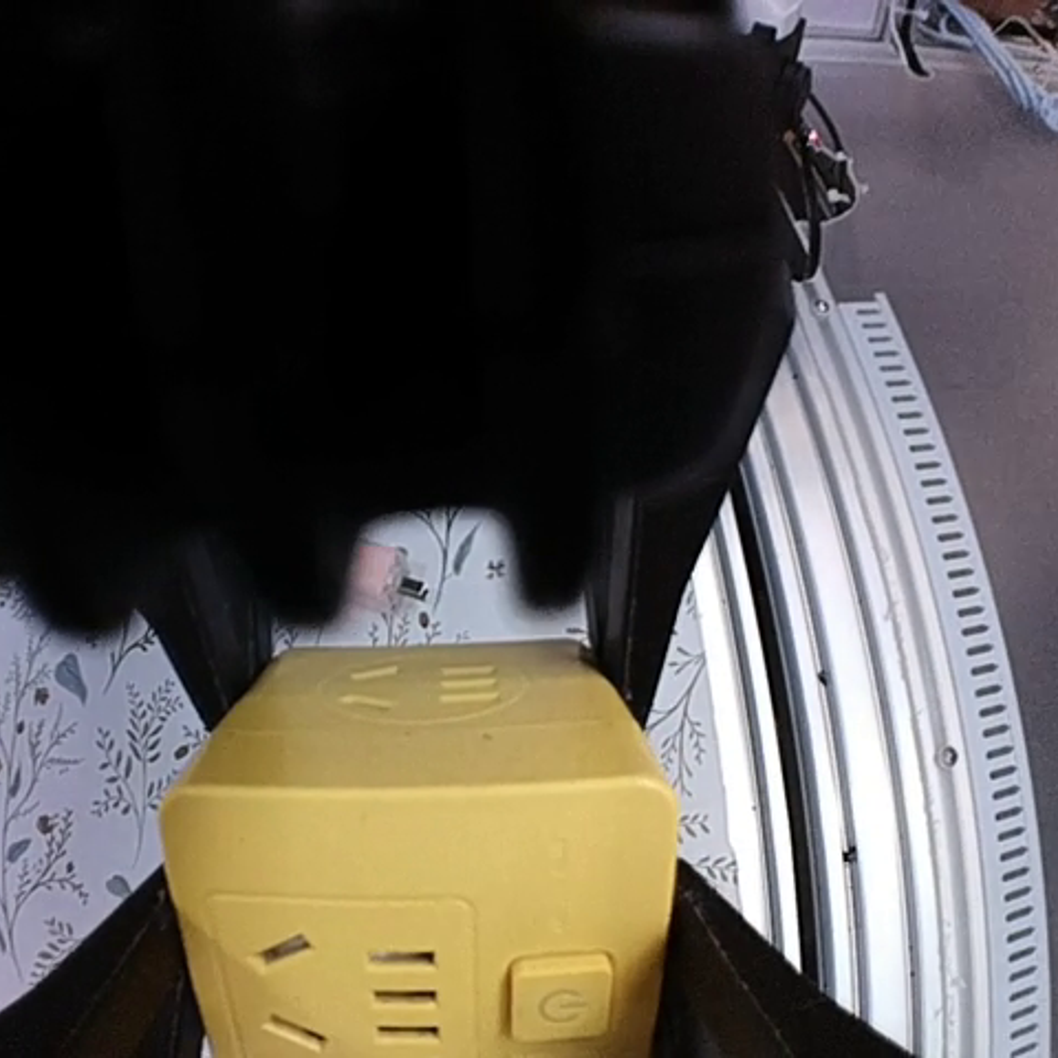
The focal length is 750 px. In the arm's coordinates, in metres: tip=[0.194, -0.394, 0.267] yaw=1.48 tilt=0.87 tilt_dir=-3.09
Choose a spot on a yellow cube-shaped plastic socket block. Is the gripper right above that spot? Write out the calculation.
Yellow cube-shaped plastic socket block: at (422, 838)
Where the gripper would land: (426, 906)
Gap right in the picture ≈ 0.003 m
Gap up in the picture ≈ 0.009 m
Picture right, in the arm's axes = (cos(yaw), sin(yaw)) = (cos(1.48), sin(1.48)) = (0.091, 0.996)
Picture up, in the arm's axes = (-sin(yaw), cos(yaw)) = (-0.996, 0.091)
Move = gap right × picture right + gap up × picture up = 0.003 × (0.091, 0.996) + 0.009 × (-0.996, 0.091) = (-0.009, 0.004) m
Target = tip + move = (0.194, -0.394) + (-0.009, 0.004) = (0.185, -0.390) m
Length of the move = √((-0.009)² + 0.004²) = 0.010 m
Lined up (within 0.02 m)? 0.010 < 0.02, so yes
